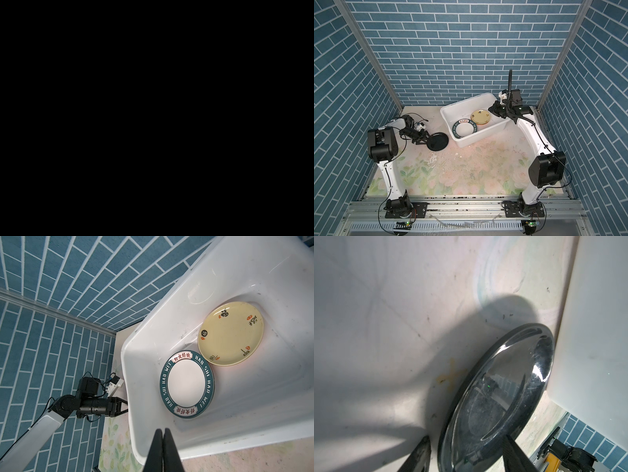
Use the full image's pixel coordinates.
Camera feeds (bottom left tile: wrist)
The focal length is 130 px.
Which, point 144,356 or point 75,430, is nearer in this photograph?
point 144,356

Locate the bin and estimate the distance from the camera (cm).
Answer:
(274, 399), 24.8 cm

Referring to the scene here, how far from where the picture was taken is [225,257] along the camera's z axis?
0.26 meters

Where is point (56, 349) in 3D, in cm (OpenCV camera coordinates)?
(-48.1, -1.9, 65.3)

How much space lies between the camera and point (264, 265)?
0.25 metres

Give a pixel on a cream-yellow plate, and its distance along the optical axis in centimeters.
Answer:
(231, 334), 32.0 centimeters

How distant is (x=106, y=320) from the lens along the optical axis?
718 millimetres

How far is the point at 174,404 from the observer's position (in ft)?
1.28

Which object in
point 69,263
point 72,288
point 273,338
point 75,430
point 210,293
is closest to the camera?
point 273,338

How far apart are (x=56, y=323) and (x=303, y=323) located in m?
0.88

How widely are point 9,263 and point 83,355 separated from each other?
411 millimetres

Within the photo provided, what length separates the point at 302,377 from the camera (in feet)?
0.75

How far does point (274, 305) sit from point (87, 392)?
0.59 m

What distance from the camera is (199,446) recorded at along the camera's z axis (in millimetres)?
203

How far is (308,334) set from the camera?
236 mm

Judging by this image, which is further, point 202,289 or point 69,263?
point 69,263

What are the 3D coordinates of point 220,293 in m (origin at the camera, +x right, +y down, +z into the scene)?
(0.160, -0.142, 0.331)

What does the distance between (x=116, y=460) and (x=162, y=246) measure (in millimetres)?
752

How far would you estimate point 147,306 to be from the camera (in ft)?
1.85
